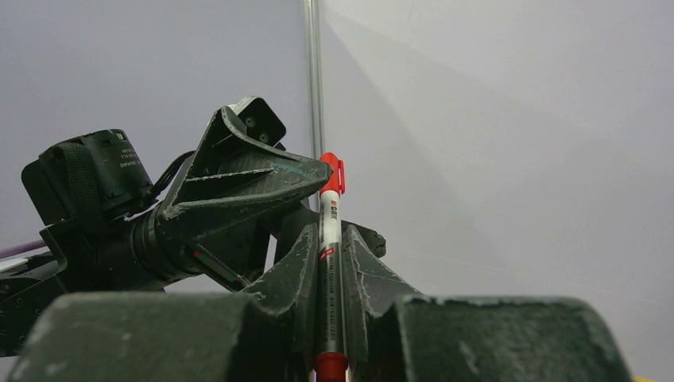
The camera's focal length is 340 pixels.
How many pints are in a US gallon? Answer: 8 pints
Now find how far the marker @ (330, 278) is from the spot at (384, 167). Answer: Approx. 30.3 inches.
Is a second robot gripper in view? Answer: Yes, there is another gripper on the left.
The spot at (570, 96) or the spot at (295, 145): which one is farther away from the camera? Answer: The spot at (295, 145).
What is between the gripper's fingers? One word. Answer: Marker
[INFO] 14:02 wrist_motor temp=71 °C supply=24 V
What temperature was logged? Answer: 71 °C
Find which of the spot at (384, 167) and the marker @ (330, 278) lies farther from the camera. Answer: The spot at (384, 167).
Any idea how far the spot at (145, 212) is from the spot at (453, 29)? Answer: Approx. 27.4 inches.
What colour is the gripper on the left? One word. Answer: Black
